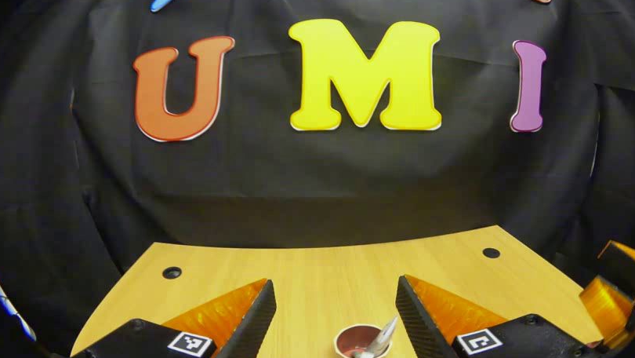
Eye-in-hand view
Distance (the light wooden tabletop located at column 319, row 273, the cup located at column 357, row 343) ... 9.1 in
further back: pixel column 165, row 93 or the cup located at column 357, row 343 ... pixel column 165, row 93
camera-to-pixel column 405, row 48 distance ... 18.3 in
closer to camera (pixel column 188, row 295 vs pixel column 152, row 153) ... pixel column 188, row 295
distance pixel column 165, row 93 to pixel column 371, row 149 ... 20.7 in
